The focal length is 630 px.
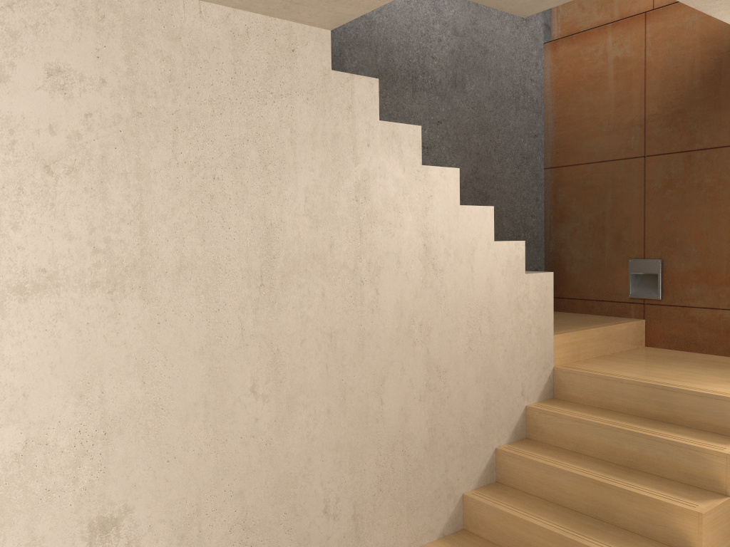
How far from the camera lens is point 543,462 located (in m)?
3.08

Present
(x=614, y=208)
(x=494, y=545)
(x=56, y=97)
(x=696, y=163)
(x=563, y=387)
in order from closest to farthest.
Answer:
(x=56, y=97) < (x=494, y=545) < (x=563, y=387) < (x=696, y=163) < (x=614, y=208)

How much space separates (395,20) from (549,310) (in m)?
1.97

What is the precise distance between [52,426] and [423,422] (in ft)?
5.30

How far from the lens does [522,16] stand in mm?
3321

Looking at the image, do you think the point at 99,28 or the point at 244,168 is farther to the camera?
the point at 244,168

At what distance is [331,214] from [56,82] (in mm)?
1111

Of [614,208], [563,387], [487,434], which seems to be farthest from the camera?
[614,208]

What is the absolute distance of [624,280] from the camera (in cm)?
430

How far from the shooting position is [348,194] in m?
2.68

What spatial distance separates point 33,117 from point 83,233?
1.25ft

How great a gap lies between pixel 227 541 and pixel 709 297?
10.3 feet

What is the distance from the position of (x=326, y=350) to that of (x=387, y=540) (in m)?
0.96

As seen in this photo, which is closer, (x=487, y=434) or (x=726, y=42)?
(x=487, y=434)

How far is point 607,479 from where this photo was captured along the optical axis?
2849mm

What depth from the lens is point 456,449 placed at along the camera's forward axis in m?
3.13

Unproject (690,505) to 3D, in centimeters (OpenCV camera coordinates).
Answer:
(132, 94, 256)

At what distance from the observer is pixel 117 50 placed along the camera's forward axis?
82.2 inches

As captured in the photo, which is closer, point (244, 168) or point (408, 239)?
point (244, 168)

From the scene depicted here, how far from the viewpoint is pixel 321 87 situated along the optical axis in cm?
258

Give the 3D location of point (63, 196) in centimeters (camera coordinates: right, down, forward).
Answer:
(-95, -24, 200)

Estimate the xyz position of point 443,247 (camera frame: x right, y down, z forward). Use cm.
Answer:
(37, -12, 303)

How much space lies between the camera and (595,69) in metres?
4.40
